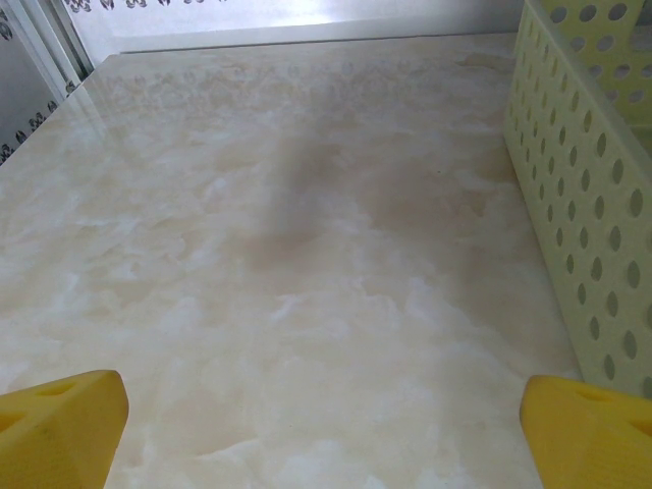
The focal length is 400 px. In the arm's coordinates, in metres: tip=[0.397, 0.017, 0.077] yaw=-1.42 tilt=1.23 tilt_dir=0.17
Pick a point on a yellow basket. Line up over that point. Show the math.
Yellow basket: at (578, 119)
Spot straight below the gripper: (331, 472)
Gap right in the image ≈ 0.094 m
Gap up in the image ≈ 0.094 m
Image right, in the arm's axes = (cos(yaw), sin(yaw)) = (cos(-1.42), sin(-1.42)) = (0.150, -0.989)
Image up, in the arm's axes = (-sin(yaw), cos(yaw)) = (0.989, 0.150)
Move = gap right × image right + gap up × image up = 0.094 × (0.150, -0.989) + 0.094 × (0.989, 0.150) = (0.107, -0.079) m
Goal = tip + move = (0.397, 0.017) + (0.107, -0.079) = (0.504, -0.062) m
Distance to move = √(0.107² + (-0.079)²) = 0.133 m
Already lined up (within 0.02 m)? 0.133 ≥ 0.02, so no
